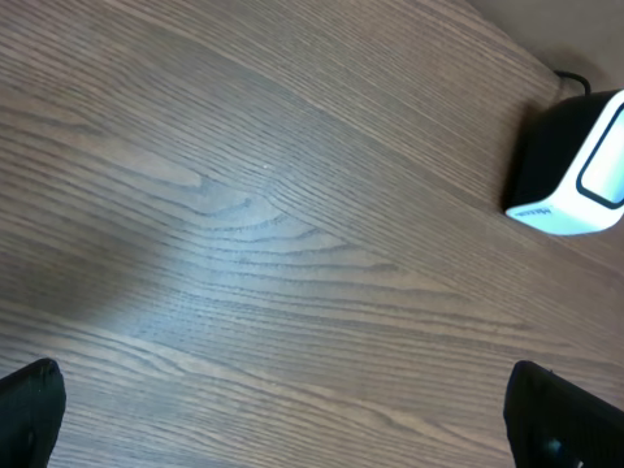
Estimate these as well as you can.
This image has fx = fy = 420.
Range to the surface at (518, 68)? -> 434 millimetres.
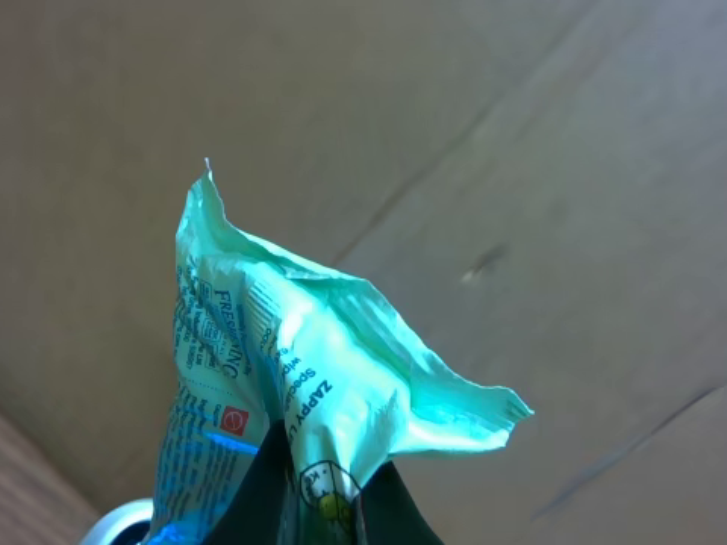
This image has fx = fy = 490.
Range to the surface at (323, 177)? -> 212 millimetres.
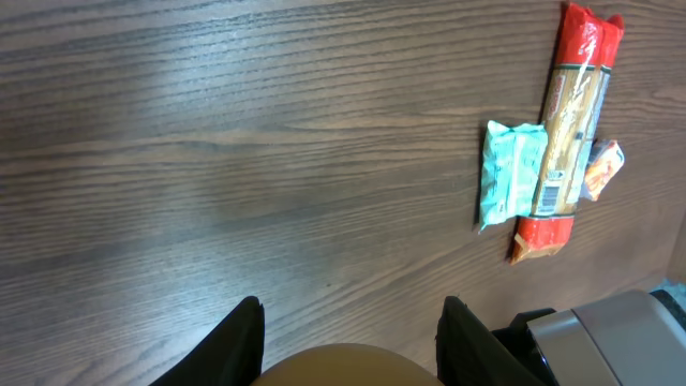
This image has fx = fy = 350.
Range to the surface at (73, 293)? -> 242 millimetres.
